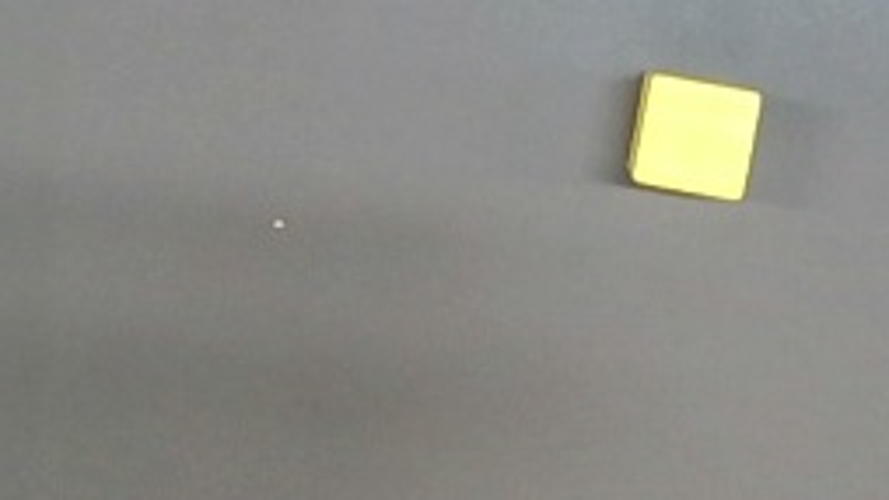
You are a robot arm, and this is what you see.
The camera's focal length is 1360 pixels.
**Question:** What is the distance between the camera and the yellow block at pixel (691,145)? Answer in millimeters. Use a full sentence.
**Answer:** The scene depth at the yellow block at pixel (691,145) is 597 millimetres.

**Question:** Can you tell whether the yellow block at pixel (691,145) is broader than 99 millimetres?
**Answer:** no

